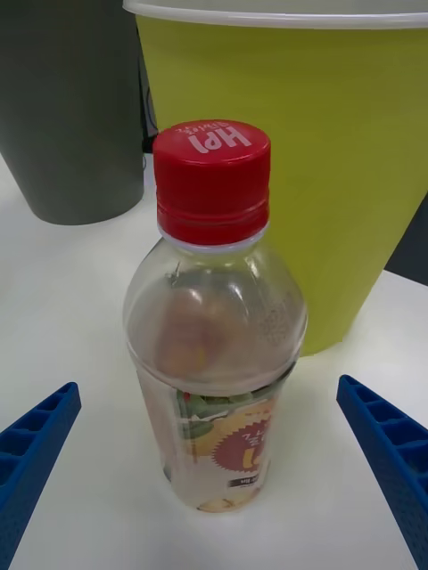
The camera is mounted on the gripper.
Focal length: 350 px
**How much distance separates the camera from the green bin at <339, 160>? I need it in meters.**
0.160

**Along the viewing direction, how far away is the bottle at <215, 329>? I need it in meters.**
0.102

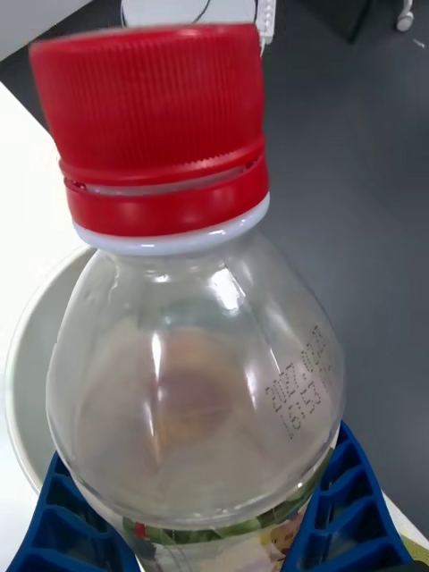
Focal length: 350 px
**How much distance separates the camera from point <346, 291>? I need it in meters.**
1.216

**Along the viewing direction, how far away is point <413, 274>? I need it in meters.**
1.230

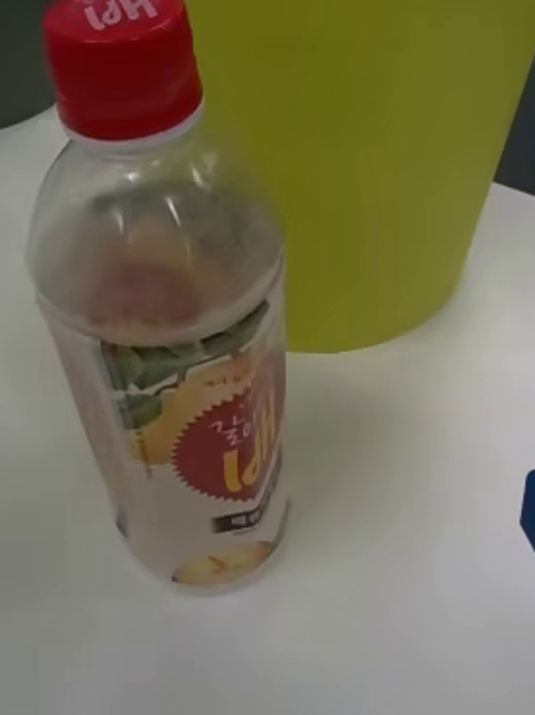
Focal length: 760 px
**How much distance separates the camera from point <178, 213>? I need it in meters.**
0.168

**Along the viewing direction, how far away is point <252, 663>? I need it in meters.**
0.274

